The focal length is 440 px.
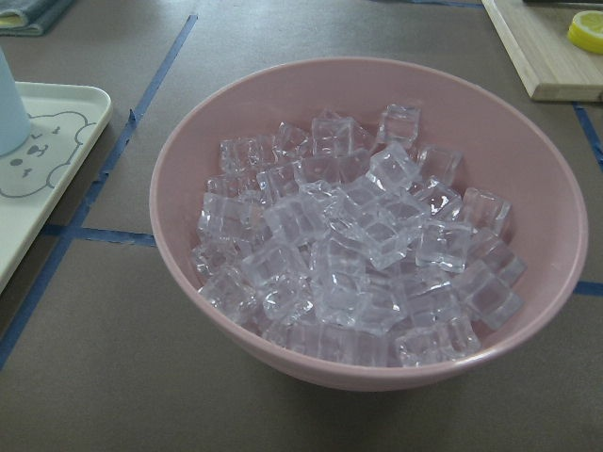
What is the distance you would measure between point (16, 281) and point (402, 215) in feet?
0.81

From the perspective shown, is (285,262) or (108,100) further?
(108,100)

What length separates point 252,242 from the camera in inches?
9.04

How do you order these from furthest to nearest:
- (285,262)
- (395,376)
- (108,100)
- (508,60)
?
(508,60), (108,100), (285,262), (395,376)

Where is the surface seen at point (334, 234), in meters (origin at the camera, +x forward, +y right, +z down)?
(0.237, 0.018, 0.003)

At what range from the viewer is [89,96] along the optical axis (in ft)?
1.29

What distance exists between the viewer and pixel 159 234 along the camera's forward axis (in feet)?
0.61

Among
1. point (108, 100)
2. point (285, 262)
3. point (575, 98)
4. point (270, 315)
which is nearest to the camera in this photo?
point (270, 315)

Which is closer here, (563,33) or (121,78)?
(121,78)

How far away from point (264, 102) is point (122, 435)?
203mm

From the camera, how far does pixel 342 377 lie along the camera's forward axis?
0.16 m

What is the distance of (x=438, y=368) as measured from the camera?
0.15 m

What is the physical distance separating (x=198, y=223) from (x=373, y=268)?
9.5 cm

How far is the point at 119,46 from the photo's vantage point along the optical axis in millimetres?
461

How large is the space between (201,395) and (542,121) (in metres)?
0.36

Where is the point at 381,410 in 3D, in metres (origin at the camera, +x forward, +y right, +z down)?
(0.233, 0.042, 0.097)

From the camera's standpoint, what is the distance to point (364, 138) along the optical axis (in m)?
0.29

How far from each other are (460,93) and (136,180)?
240 mm

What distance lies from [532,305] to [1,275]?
0.30m

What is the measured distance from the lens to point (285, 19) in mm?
501

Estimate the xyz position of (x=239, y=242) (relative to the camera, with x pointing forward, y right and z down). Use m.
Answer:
(0.226, -0.032, 0.007)

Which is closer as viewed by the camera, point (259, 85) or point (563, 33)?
point (259, 85)

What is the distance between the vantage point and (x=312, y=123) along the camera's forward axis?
0.29m
